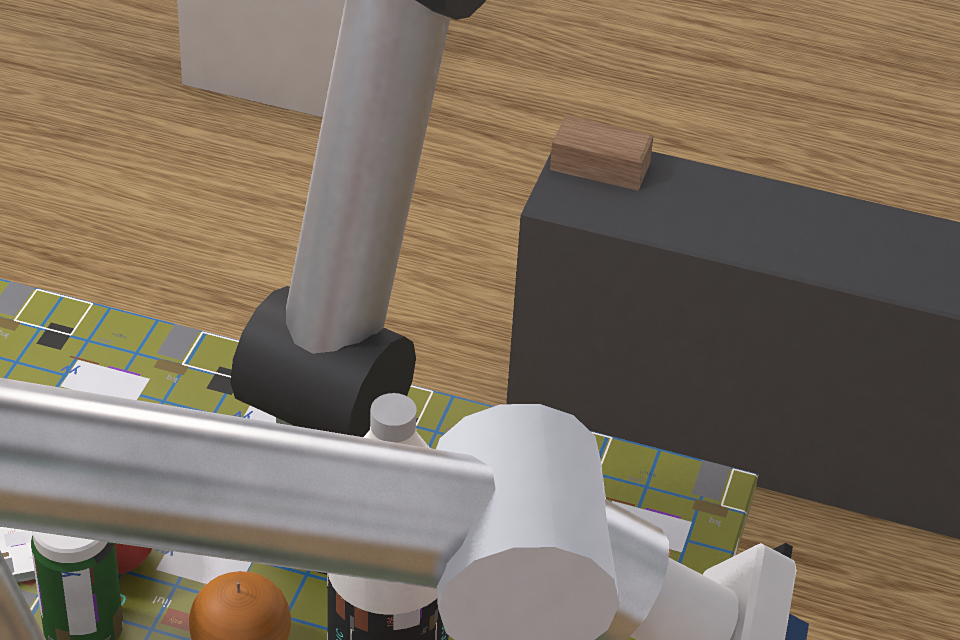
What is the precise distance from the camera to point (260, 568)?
1704 millimetres

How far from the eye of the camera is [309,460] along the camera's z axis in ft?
3.49

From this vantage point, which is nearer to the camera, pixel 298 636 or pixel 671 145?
pixel 298 636

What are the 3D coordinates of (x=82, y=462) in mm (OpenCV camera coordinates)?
(-189, 68, 1022)

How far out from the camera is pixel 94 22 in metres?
3.66

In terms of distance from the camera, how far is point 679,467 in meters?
1.81

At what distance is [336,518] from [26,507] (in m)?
0.15

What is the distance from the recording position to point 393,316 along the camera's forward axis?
3.15 meters

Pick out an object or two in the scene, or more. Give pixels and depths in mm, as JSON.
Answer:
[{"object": "jar", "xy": [77, 587], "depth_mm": 1570}]

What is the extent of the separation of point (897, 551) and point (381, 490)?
6.218 ft

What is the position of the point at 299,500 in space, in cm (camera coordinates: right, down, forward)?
(-8.9, 8.9, 105.7)

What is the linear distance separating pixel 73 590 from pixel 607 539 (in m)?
0.60

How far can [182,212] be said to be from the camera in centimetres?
330.1

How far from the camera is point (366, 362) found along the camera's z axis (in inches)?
62.89

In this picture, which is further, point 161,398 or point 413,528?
point 161,398

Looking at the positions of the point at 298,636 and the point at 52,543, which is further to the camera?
the point at 298,636

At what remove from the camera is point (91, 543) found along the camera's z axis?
1.55m

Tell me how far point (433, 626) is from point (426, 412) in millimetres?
360
